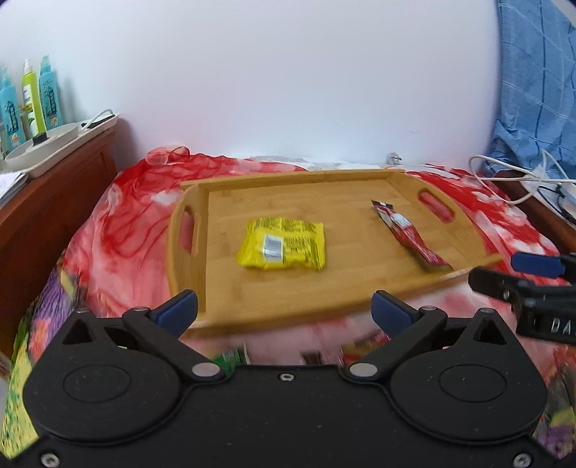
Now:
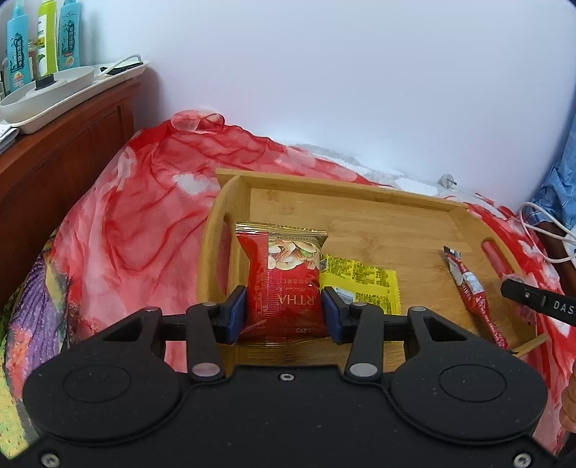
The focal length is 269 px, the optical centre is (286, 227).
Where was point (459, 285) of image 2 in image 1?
[391, 226]
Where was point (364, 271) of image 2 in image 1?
[291, 223]
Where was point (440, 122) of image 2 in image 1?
[372, 109]
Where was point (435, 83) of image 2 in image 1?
[357, 76]
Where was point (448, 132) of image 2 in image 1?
[381, 115]
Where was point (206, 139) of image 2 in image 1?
[175, 167]
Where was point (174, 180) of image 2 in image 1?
[151, 198]
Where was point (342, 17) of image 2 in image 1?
[264, 43]
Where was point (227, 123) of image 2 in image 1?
[192, 153]
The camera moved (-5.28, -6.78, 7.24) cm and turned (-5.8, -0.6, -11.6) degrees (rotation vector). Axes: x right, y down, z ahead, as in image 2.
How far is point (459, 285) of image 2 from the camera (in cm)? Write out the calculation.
Match in image 1: (391, 226)
Lens distortion: too large to triangulate
Depth by eye: about 23.9 cm
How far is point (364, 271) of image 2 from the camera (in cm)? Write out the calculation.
Match in image 1: (291, 223)
Lens distortion: small
Without the rotation = (291, 223) rotated by (5.8, 0.6, 11.6) degrees = (297, 197)
Disparity in y = 197 - 271 = -74 px
Pixels from centre = 197 - 227 = -30 px
Depth = (focal length * move down - pixels from centre * move ahead) / disparity = (269 * (-6.78) - (-30) * 7.24) / (-74) = (-1823.82 - (-217.2)) / (-74) = -1606.62 / (-74) = 21.7 cm
